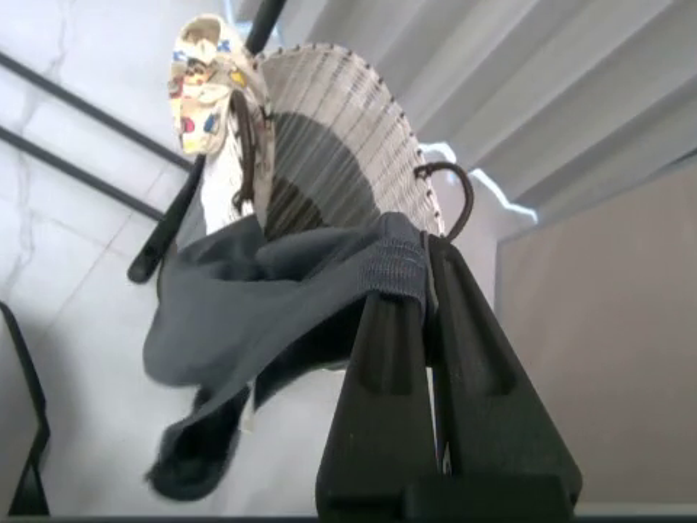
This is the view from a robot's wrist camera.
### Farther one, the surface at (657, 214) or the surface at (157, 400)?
The surface at (657, 214)

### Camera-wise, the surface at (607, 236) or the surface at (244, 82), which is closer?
The surface at (244, 82)

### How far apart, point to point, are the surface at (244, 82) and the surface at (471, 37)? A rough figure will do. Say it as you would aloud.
Eighty-seven centimetres

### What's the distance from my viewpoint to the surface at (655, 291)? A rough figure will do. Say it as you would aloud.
Ninety-nine centimetres

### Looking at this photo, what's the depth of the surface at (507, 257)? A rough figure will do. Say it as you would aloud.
One hundred forty-two centimetres

